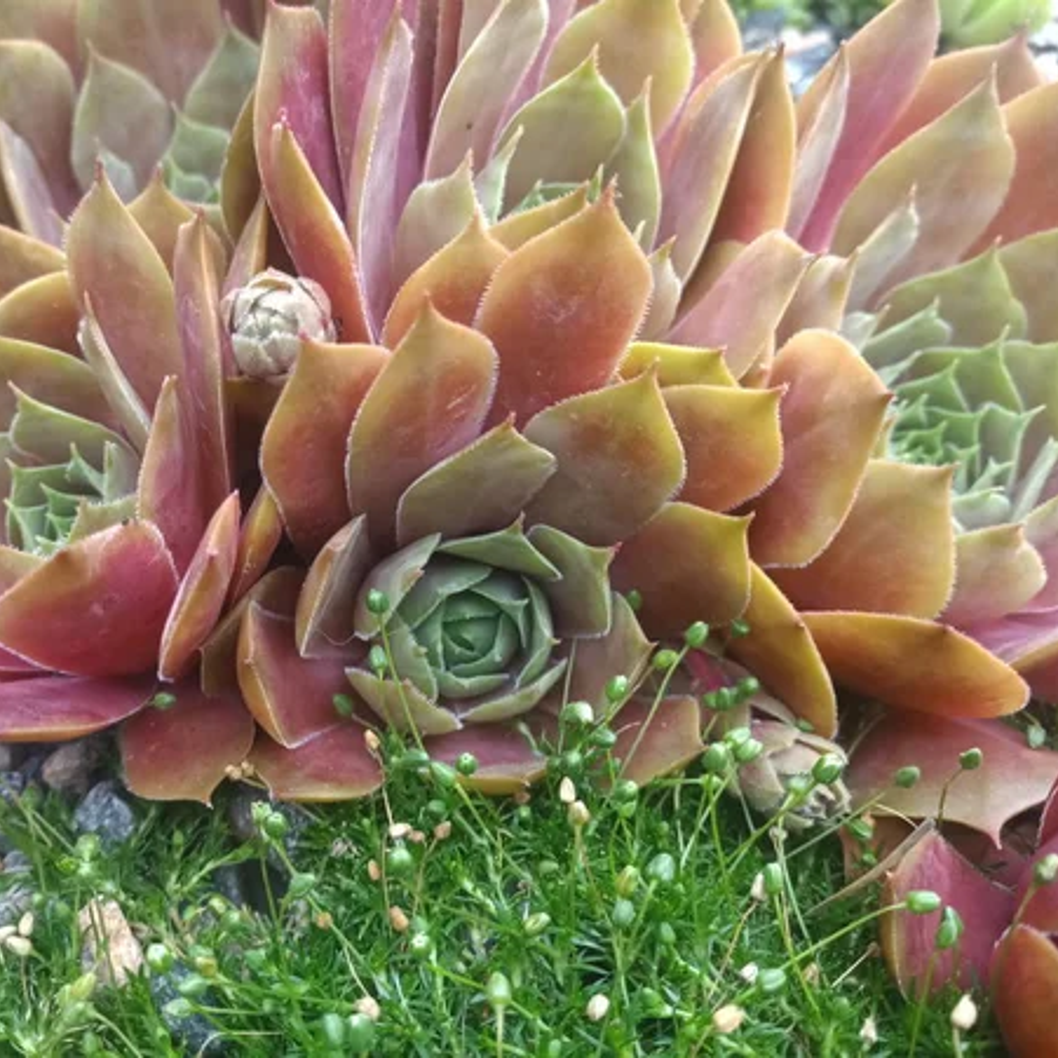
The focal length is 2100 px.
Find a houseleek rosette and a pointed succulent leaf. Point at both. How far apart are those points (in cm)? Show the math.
Houseleek rosette: pixel (36, 503), depth ~ 29.5 cm
Pointed succulent leaf: pixel (580, 320), depth ~ 26.9 cm
Gap in the image plane ~ 7.8 cm
Depth gap = 29.5 - 26.9 = 2.6 cm
Straight-line distance = sqrt(gap in the image plane**2 + depth gap**2) = sqrt(7.8**2 + 2.6**2) = 8.2 cm
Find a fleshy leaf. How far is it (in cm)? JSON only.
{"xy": [416, 416], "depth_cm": 26.9}
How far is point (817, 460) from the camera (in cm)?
27.9
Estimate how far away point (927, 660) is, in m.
0.28
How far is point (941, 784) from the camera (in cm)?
28.2
